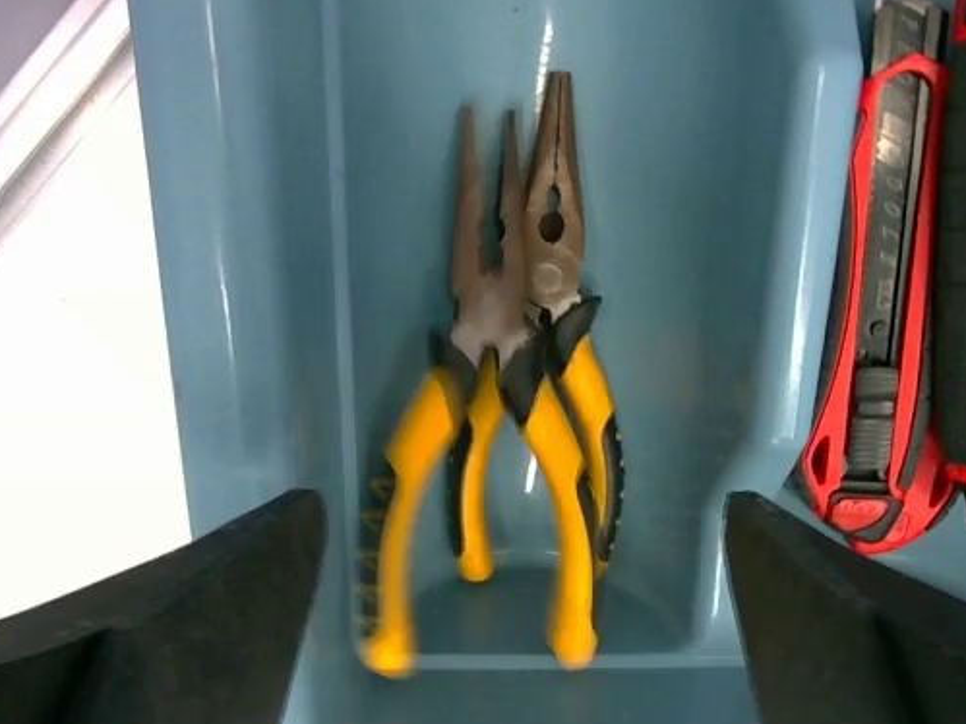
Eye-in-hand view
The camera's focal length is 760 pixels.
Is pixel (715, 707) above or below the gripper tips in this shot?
Below.
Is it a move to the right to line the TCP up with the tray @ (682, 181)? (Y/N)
Y.
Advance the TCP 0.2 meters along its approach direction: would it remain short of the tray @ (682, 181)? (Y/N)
N.
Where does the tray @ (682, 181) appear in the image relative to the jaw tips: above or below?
Above.
